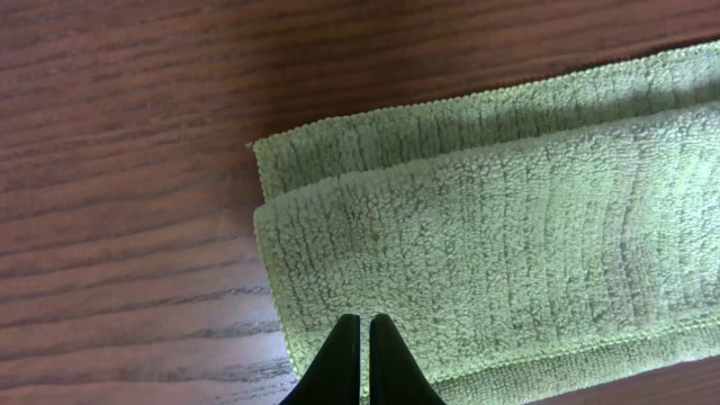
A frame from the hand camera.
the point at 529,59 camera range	13.5 cm
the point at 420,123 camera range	13.3 cm
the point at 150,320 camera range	14.1 cm
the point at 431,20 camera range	13.2 cm
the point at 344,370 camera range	6.5 cm
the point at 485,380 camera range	13.4 cm
